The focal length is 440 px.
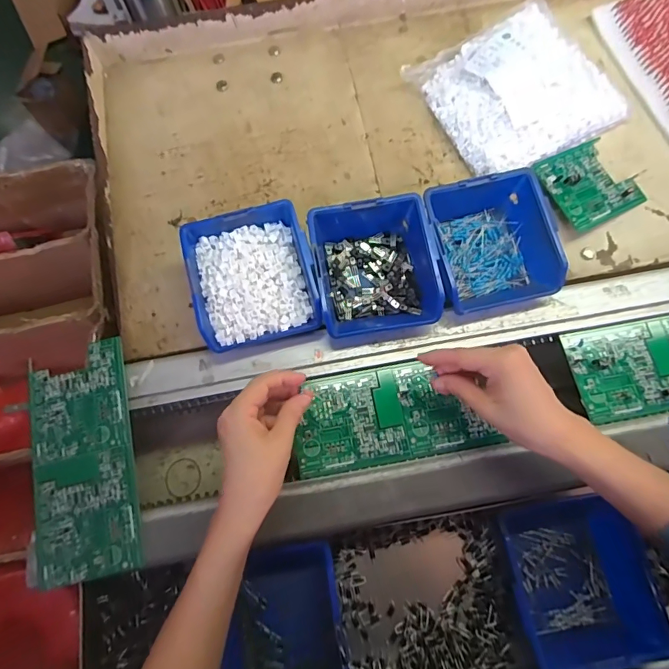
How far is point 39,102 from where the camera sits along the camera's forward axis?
1276mm

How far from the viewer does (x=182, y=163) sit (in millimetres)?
527

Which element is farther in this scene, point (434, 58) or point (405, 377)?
point (434, 58)

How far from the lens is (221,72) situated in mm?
558

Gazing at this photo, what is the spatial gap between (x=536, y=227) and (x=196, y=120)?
1.360ft

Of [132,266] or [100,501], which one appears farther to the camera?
[132,266]

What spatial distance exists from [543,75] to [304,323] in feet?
1.30

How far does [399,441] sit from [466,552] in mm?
136

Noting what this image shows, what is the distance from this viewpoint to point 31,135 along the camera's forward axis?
126.2cm

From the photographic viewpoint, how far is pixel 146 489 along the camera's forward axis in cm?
52.8

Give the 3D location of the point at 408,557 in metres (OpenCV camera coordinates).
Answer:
(0.110, 0.332, 0.659)

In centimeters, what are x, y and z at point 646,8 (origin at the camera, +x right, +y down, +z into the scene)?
(39.3, -41.0, 55.8)

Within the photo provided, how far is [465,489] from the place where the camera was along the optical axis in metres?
0.42

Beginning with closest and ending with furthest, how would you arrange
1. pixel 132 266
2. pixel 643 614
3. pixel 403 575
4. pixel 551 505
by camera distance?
pixel 643 614, pixel 551 505, pixel 132 266, pixel 403 575

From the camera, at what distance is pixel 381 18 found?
56.9 centimetres

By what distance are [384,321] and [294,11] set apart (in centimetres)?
40.6

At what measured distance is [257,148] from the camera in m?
0.53

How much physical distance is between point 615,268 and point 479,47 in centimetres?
30.5

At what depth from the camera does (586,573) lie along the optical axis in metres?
0.44

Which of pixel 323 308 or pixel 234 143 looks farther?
pixel 234 143

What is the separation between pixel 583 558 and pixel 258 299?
0.41 meters

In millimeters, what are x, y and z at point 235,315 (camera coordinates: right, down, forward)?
(-98, -18, 442)

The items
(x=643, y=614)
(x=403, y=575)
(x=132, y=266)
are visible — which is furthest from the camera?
(x=403, y=575)
